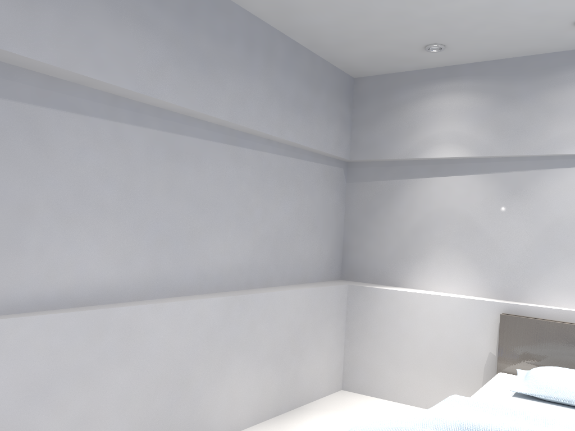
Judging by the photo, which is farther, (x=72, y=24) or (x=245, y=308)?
(x=245, y=308)

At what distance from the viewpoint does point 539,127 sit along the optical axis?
366 centimetres

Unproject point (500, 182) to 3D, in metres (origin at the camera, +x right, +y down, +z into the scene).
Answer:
(1.65, -0.25, 3.86)

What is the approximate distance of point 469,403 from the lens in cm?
261

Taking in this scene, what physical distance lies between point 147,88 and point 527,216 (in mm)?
2855

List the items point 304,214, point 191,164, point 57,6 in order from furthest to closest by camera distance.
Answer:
point 304,214 > point 191,164 > point 57,6

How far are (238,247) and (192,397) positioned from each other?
1018 mm

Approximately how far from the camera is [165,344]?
278 cm

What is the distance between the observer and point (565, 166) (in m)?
3.61

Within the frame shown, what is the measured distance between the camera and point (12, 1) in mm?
2009

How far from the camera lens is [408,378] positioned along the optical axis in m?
3.98

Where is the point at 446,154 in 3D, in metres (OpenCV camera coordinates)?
(1.29, -0.50, 4.03)

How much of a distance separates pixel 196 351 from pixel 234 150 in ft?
4.37

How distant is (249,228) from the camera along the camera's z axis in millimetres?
3532

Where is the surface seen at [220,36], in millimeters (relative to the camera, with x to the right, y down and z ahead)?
(-406, -1094, 3036)

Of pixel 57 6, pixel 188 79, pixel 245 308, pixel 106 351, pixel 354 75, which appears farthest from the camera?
pixel 354 75

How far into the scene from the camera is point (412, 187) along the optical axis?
168 inches

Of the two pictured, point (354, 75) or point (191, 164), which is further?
point (354, 75)

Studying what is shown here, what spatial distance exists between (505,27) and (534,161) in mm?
1037

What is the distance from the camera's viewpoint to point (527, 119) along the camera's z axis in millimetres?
3707

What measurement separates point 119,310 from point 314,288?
1720mm

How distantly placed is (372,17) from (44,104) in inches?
81.1

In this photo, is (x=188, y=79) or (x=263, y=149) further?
(x=263, y=149)
